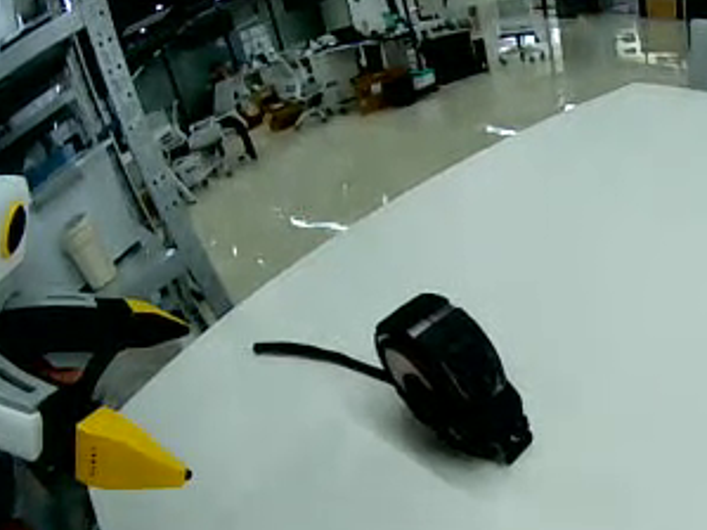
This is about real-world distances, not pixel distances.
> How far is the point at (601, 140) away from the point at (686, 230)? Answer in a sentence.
The distance separating the point at (601, 140) and the point at (686, 230) is roughly 0.30m.
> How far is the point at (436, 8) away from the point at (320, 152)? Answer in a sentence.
The distance separating the point at (436, 8) and the point at (320, 152) is roughly 2.82m.
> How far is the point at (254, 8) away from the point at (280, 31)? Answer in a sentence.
The distance separating the point at (254, 8) and the point at (280, 31) is roughly 0.50m.
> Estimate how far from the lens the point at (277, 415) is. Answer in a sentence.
From the look of it, the point at (277, 415) is 0.39m from the camera.
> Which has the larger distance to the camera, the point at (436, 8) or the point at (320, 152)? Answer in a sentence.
Of the pair the point at (436, 8) and the point at (320, 152), the one farther out is the point at (436, 8).
